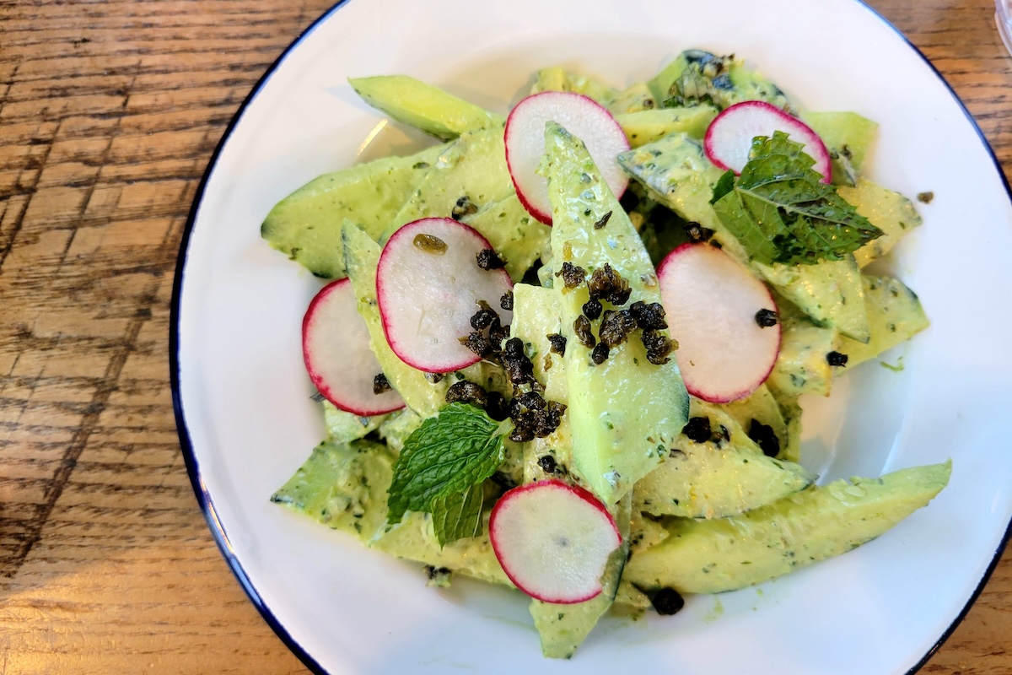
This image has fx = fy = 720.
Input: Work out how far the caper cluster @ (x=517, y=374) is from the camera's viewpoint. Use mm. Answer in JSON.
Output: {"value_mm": 173}
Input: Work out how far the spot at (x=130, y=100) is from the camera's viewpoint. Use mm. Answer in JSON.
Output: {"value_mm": 236}
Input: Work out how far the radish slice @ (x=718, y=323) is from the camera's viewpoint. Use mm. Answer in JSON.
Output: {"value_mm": 188}
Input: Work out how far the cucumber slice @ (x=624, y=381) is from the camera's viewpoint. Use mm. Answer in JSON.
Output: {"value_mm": 160}
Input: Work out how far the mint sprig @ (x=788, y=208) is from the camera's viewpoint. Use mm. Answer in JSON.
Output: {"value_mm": 178}
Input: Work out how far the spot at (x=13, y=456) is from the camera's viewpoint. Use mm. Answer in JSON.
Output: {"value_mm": 215}
